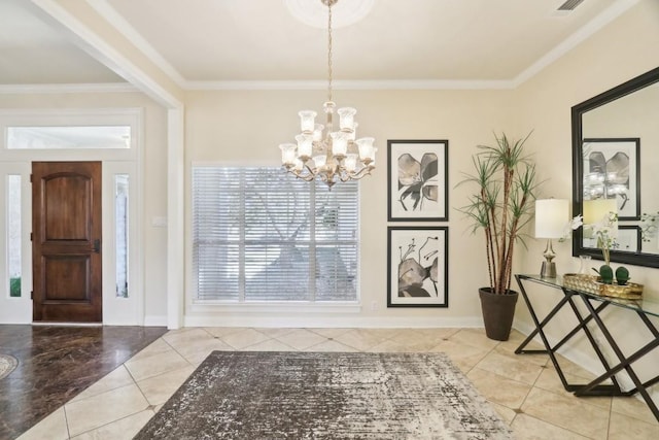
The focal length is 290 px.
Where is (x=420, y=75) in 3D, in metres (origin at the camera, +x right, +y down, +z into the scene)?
(1.11, -1.75, 3.58)

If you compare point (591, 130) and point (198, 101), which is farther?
point (198, 101)

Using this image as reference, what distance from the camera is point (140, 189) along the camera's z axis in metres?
3.82

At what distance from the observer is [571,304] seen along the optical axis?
8.49ft

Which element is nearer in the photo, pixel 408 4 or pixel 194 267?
pixel 408 4

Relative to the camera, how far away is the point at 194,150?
3791 mm

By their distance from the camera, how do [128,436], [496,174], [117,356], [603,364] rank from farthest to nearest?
[496,174], [117,356], [603,364], [128,436]

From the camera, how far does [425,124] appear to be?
3.74m

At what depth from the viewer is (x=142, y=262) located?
3.84 meters

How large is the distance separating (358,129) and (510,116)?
1.92m

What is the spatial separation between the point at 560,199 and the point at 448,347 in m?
1.88

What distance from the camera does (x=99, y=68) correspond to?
337 centimetres

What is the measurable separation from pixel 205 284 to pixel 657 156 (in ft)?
14.8

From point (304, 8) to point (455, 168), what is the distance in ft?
8.11

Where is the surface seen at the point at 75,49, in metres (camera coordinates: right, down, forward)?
(-2.58, -1.73, 3.00)

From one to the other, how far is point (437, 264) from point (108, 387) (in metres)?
3.54

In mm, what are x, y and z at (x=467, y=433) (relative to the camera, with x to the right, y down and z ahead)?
(882, 1357, 1876)

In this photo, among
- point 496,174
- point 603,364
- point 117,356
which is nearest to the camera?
point 603,364

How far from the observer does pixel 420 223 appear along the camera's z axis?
373 cm

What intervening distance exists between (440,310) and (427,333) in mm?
369

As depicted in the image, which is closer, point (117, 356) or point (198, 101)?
point (117, 356)

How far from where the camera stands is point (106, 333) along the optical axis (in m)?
3.58

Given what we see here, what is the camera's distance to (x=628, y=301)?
203 centimetres
